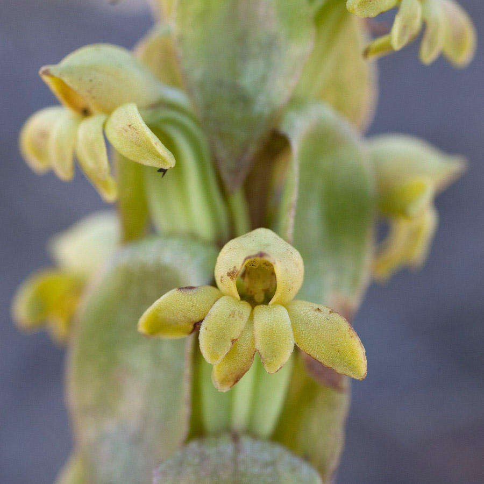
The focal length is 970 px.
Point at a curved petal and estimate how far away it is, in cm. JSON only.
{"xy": [95, 156], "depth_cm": 8.2}
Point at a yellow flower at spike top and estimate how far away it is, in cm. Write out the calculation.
Pixel: (256, 314)
Edges: (162, 296), (357, 336)
Span in the image = √((357 - 162)² + (336 - 296)²) = 199 px
Physical span ≈ 1.5 cm
Distance = focal length × physical span / span in the image = 970 × 1.5 / 199 = 7.3 cm
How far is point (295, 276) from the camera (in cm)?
7.6
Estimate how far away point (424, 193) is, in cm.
9.8
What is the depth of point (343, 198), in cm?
9.6
